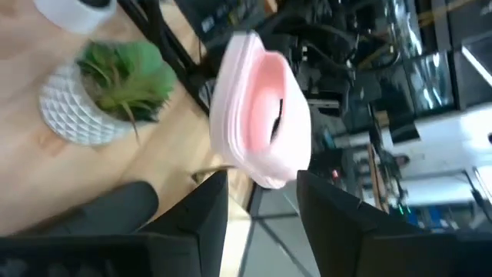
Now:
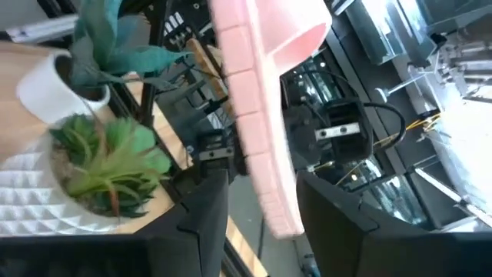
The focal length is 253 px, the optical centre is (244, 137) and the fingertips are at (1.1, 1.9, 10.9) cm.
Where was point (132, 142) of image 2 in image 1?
[141, 64]
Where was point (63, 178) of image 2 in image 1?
[96, 98]
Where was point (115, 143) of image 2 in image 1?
[128, 70]
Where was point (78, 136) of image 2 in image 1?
[97, 68]
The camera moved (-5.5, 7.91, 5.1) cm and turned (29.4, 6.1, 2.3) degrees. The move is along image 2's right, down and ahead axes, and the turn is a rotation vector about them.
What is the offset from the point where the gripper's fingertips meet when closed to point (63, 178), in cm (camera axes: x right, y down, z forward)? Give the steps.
In image 1: (96, 98)
Lens distortion: small
With the camera's turn undone = (96, 98) rotated by (-29.4, -6.1, -2.3) degrees = (47, 242)
Parallax in y = 242 − 178 = 64 px
Pixels from centre = 242 − 137 = 105 px
Depth = (focal length × move down − pixels from centre × move ahead) / parallax = (253 × 7.91 − 105 × 5.1) / 64 = (2001.23 − 535.5) / 64 = 1465.73 / 64 = 22.9 cm
Right of the camera ≈ -16.7 cm
Down from the camera ≈ 3.8 cm
From the fingertips = (right, down, depth) − fingertips = (-16.7, 3.8, 22.9) − (1.1, 1.9, 10.9) = (-17.8, 1.9, 12.0) cm
Between the fingers? no
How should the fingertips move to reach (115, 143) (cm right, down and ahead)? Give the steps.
In image 1: (128, 70)
Lens distortion: small
With the camera's turn undone = (128, 70) rotated by (-29.4, -6.1, -2.3) degrees = (93, 208)
Parallax in y = 208 − 143 = 65 px
Pixels from centre = 208 − 137 = 71 px
Depth = (focal length × move down − pixels from centre × move ahead) / parallax = (253 × 7.91 − 71 × 5.1) / 65 = (2001.23 − 362.1) / 65 = 1639.13 / 65 = 25.2 cm
Right of the camera = (x − centre x) × depth / focal length = (115 − 244) × 25.2 / 253 = -12.8 cm
Down from the camera = (y − centre y) × depth / focal length = (143 − 137) × 25.2 / 253 = 0.6 cm
From the fingertips = (right, down, depth) − fingertips = (-12.8, 0.6, 25.2) − (1.1, 1.9, 10.9) = (-13.9, -1.3, 14.3) cm
Between the fingers? no
